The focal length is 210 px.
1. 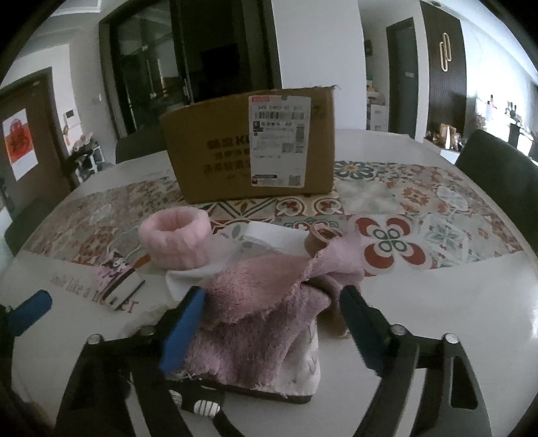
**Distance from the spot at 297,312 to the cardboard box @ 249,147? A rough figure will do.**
0.21 metres

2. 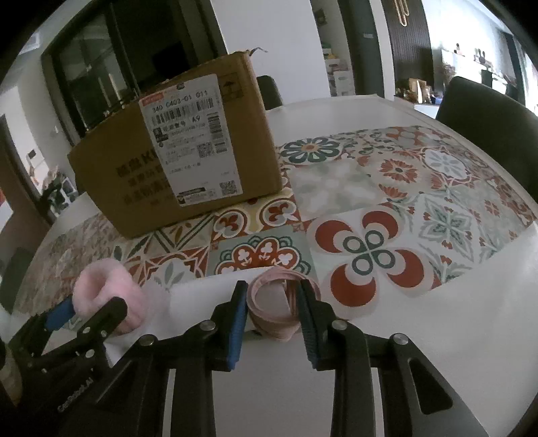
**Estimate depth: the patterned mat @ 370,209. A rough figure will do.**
0.18 metres

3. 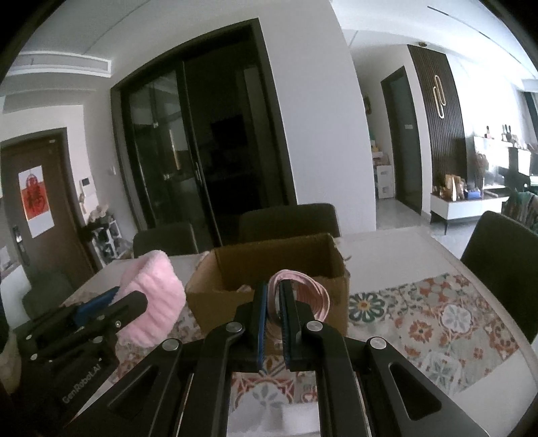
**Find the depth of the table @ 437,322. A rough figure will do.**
0.26 metres

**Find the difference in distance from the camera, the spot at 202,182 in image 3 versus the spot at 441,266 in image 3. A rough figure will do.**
1.23 metres

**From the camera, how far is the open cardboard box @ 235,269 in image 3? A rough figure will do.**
0.41 metres

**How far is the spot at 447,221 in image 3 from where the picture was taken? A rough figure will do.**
1.73 metres

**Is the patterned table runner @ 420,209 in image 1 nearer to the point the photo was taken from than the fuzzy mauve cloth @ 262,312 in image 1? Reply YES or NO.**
NO

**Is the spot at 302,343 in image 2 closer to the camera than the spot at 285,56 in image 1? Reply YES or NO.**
YES

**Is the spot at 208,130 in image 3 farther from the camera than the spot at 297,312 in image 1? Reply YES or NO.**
YES

